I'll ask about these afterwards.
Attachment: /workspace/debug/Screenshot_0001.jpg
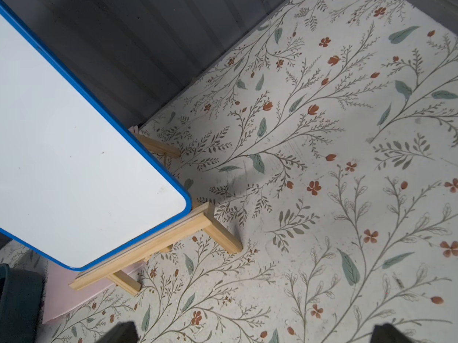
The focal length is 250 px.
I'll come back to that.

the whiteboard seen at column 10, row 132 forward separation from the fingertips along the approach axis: 140 mm
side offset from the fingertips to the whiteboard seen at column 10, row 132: 205 mm to the left
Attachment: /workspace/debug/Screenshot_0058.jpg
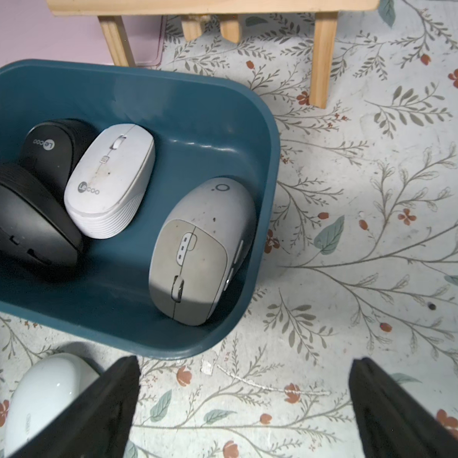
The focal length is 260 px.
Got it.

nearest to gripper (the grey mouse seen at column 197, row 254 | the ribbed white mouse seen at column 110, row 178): the grey mouse
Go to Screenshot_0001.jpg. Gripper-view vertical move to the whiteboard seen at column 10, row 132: up
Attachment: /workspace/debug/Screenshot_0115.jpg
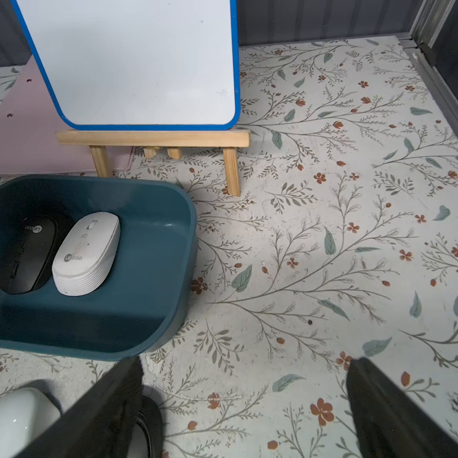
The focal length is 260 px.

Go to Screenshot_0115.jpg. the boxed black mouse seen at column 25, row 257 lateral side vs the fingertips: left
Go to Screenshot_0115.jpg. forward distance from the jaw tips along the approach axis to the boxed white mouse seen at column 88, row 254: 173 mm
